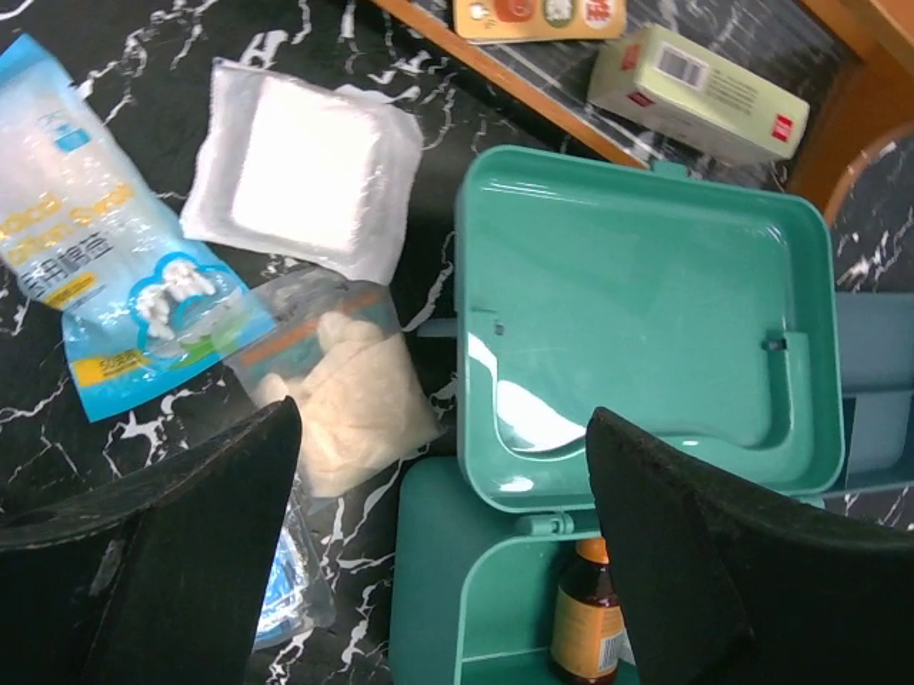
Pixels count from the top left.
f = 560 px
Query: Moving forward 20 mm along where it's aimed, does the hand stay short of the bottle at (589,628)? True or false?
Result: False
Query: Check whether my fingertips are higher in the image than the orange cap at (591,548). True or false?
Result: True
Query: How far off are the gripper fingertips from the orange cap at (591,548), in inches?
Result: 9.7 in
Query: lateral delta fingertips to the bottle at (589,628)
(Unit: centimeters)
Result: Right: 9.0 cm
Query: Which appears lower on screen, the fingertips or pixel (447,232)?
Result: The fingertips
